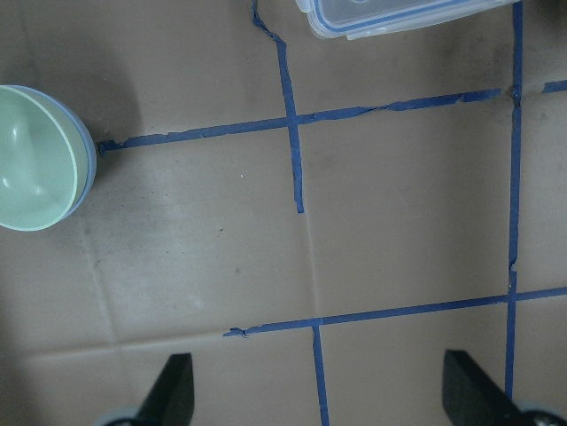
(1) What's the camera's distance to the spot at [76, 49] (centimetres)?
Solution: 40.6
(2) Is the distance from the camera to the spot at [218, 343] smaller than the distance from the camera to the spot at [6, 214]?
Solution: nope
(3) Would you say the spot at [190, 110] lies more than 60 cm from where the camera is?
Solution: nope
(4) Where along the depth axis is the blue bowl @ [87, 173], counting from the camera (centimetres)?
Solution: 38.6
(5) The blue bowl @ [87, 173] is how far from the spot at [190, 110] (centimetres)?
Solution: 11.8
